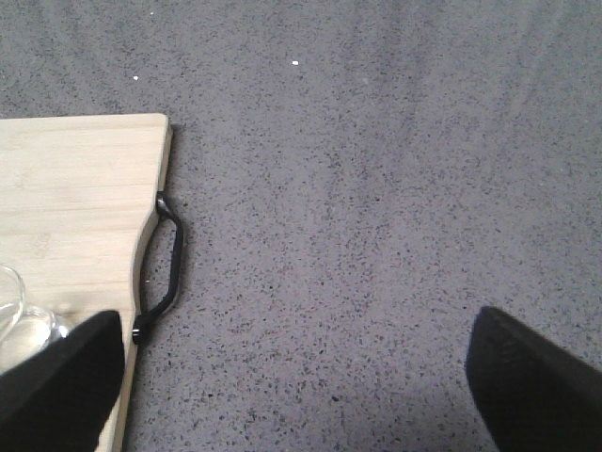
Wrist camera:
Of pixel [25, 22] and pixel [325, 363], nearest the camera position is pixel [325, 363].
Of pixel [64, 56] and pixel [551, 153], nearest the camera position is pixel [551, 153].
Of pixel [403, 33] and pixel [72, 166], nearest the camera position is pixel [72, 166].
